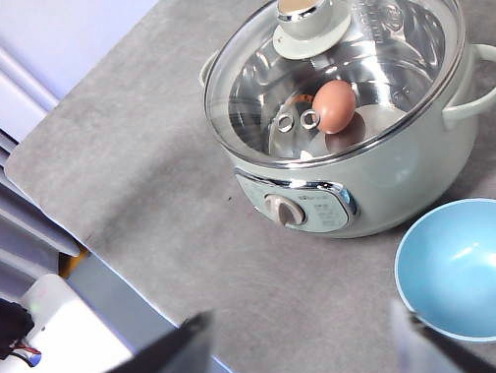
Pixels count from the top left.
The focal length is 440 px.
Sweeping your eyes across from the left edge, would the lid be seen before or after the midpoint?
after

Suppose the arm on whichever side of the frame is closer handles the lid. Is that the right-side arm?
yes

